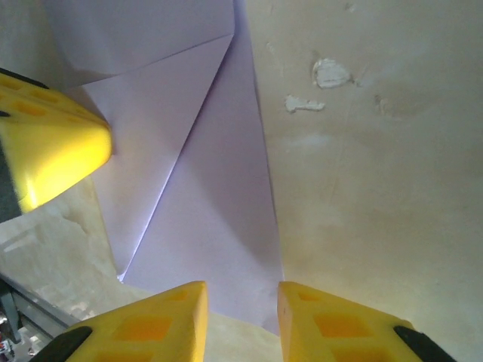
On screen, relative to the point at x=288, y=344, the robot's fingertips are higher.
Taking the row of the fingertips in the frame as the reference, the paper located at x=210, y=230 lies above it.
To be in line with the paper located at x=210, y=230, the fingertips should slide 1.2 cm left.
